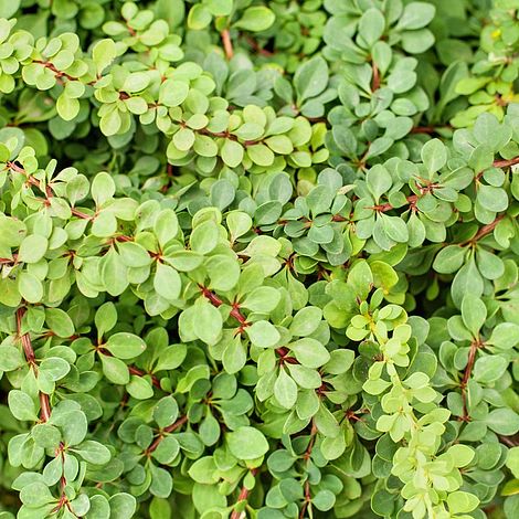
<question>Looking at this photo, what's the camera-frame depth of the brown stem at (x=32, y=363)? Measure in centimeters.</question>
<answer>47.7</answer>
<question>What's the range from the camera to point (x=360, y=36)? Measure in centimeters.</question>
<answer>55.1</answer>
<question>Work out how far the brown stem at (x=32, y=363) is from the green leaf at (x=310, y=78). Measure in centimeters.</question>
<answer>17.0</answer>
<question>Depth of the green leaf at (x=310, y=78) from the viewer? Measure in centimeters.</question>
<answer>54.5</answer>
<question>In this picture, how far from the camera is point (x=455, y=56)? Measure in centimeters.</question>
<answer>58.3</answer>
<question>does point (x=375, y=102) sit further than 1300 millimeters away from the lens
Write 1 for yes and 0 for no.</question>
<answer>0</answer>
